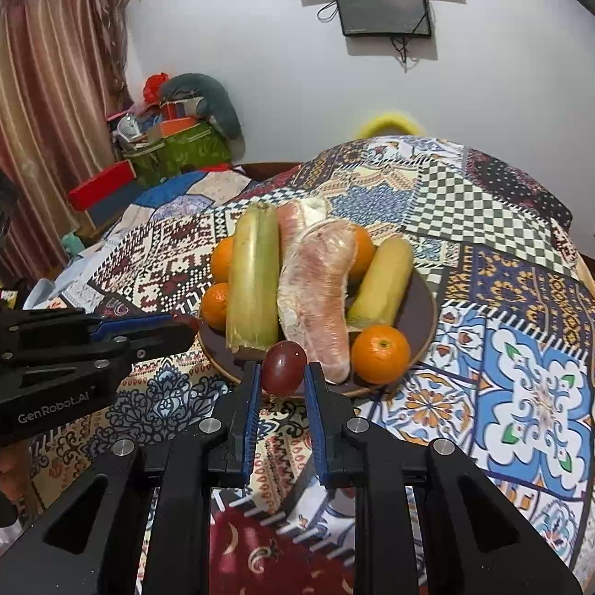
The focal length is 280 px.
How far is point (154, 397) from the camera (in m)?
0.195
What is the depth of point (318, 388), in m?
0.099
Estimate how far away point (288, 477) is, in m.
0.138
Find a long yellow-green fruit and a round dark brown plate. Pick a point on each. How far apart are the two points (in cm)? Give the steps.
Long yellow-green fruit: at (253, 327), depth ≈ 17.4 cm
Round dark brown plate: at (415, 321), depth ≈ 19.2 cm
Offset across the image ≈ 11.6 cm
Depth offset = 19.2 - 17.4 = 1.8 cm
Distance = √(offset across the image² + depth offset²) = √(11.6² + 1.8²) = 11.7 cm
